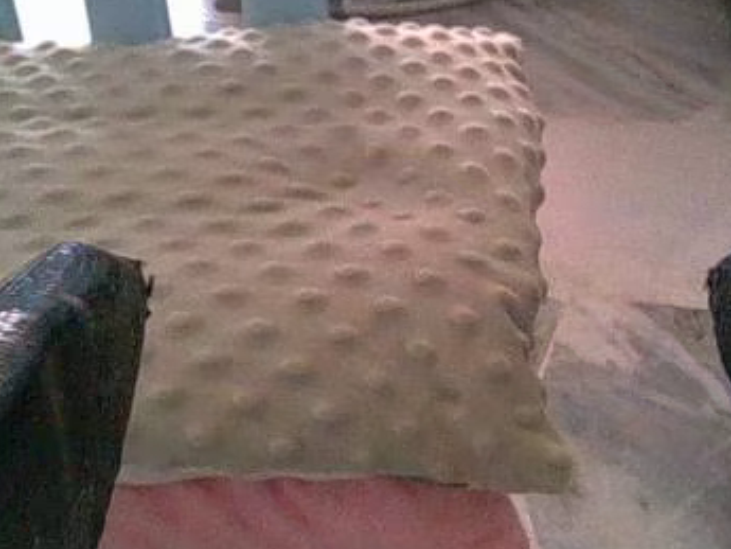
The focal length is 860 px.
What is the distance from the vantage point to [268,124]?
0.39m

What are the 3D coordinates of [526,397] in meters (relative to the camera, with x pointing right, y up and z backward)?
(0.055, -0.042, -0.302)

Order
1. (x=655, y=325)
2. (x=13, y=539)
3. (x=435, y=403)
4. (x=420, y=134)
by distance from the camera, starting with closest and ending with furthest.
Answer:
1. (x=13, y=539)
2. (x=435, y=403)
3. (x=420, y=134)
4. (x=655, y=325)

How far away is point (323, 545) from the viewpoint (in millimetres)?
314

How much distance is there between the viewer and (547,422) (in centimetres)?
30.3

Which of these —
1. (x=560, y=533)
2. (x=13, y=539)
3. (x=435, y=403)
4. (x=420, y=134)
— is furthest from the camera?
(x=560, y=533)

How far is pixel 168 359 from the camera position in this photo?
11.82 inches

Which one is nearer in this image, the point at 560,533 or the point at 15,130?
the point at 15,130

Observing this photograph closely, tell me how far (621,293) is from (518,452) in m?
0.63

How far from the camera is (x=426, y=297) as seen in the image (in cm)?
30.9

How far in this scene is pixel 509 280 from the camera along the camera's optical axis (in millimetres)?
318

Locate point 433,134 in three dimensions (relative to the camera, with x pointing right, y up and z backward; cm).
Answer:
(3.0, 6.2, -38.0)

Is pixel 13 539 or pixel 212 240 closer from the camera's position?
pixel 13 539

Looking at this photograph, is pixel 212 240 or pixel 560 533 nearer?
pixel 212 240

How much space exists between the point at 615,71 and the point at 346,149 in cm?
89.2

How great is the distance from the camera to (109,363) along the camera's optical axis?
90 millimetres

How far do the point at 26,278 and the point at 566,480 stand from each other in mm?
249

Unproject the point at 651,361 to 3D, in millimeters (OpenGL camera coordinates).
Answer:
(272, -81, -830)

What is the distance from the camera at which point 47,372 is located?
0.07 m

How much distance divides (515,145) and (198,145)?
0.14 m

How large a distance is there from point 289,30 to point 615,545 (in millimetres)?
492

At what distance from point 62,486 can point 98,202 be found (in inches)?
11.44

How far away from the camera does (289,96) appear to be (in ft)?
1.33
